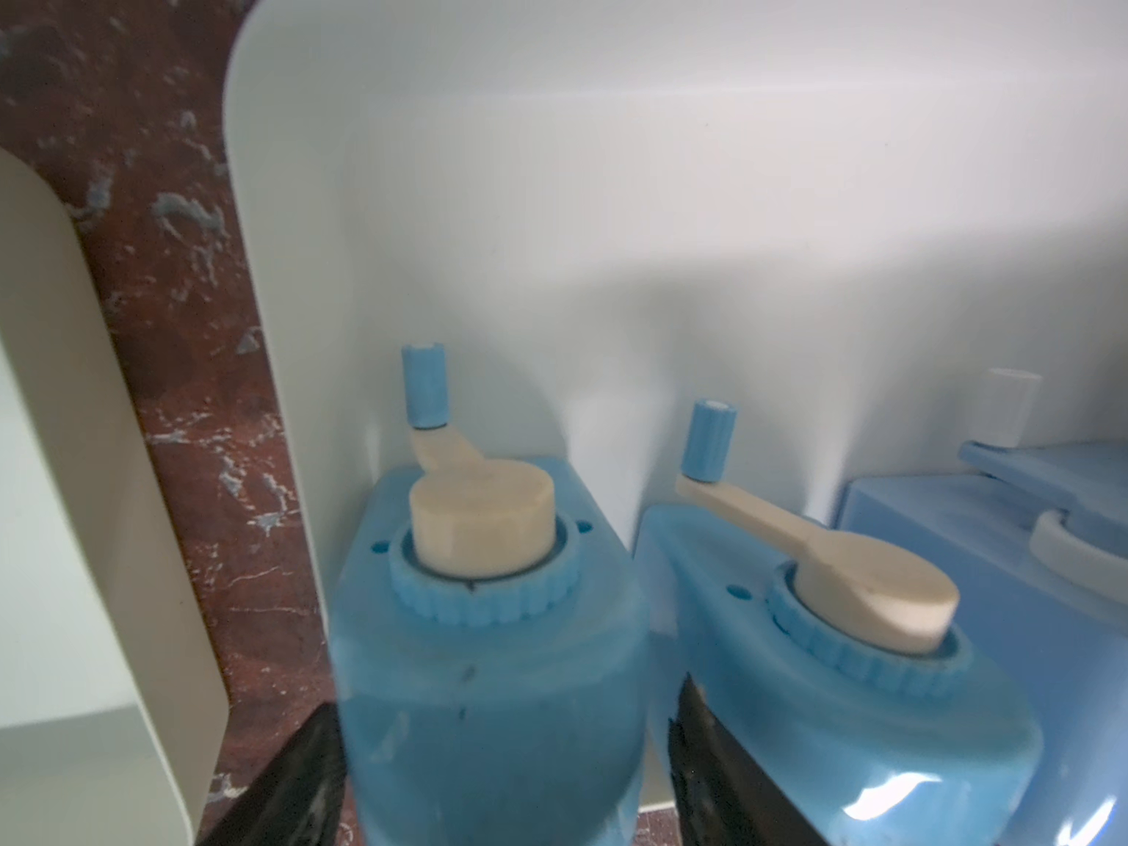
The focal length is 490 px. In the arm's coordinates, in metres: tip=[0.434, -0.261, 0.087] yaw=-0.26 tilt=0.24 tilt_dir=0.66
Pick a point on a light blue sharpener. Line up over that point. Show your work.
Light blue sharpener: pixel (492, 648)
Where the gripper would land: (508, 718)
Gap right in the picture ≈ -0.004 m
Gap up in the picture ≈ 0.027 m
Picture right, in the arm's axes = (cos(yaw), sin(yaw)) = (cos(-0.26), sin(-0.26)) = (0.966, -0.257)
Picture up, in the arm's axes = (-sin(yaw), cos(yaw)) = (0.257, 0.966)
Move = gap right * picture right + gap up * picture up = -0.004 * (0.966, -0.257) + 0.027 * (0.257, 0.966) = (0.003, 0.027) m
New position = tip + move = (0.434, -0.261) + (0.003, 0.027) = (0.437, -0.234) m
Length of the move = sqrt(0.003^2 + 0.027^2) = 0.027 m
Lined up before the move (within 0.02 m)? 0.027 >= 0.02, so no
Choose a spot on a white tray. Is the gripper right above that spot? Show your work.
White tray: pixel (642, 229)
Where the gripper would land: (508, 718)
Gap right in the picture ≈ 0.045 m
Gap up in the picture ≈ 0.088 m
Picture right, in the arm's axes = (cos(yaw), sin(yaw)) = (cos(-0.26), sin(-0.26)) = (0.966, -0.257)
Picture up, in the arm's axes = (-sin(yaw), cos(yaw)) = (0.257, 0.966)
Move = gap right * picture right + gap up * picture up = 0.045 * (0.966, -0.257) + 0.088 * (0.257, 0.966) = (0.066, 0.073) m
New position = tip + move = (0.434, -0.261) + (0.066, 0.073) = (0.500, -0.188) m
Length of the move = sqrt(0.066^2 + 0.073^2) = 0.098 m
Lined up (within 0.02 m)? 0.098 >= 0.02, so no
